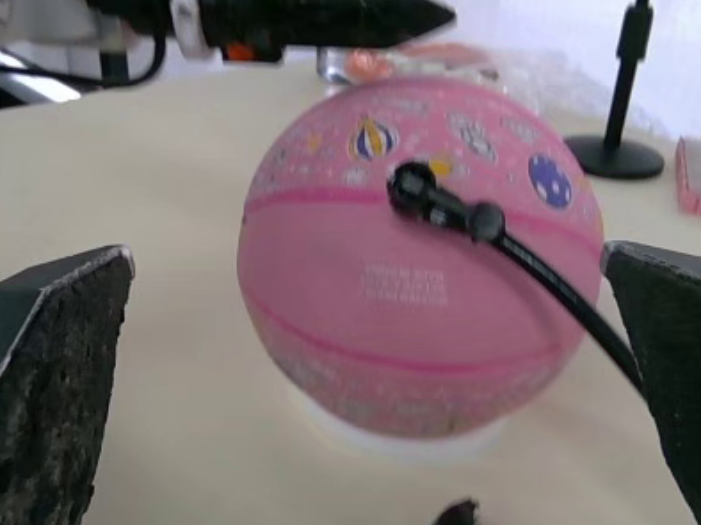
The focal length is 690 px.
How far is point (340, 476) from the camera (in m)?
0.331
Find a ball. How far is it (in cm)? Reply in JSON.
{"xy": [417, 335], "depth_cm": 27.8}
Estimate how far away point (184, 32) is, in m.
0.307
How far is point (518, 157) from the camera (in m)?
0.294
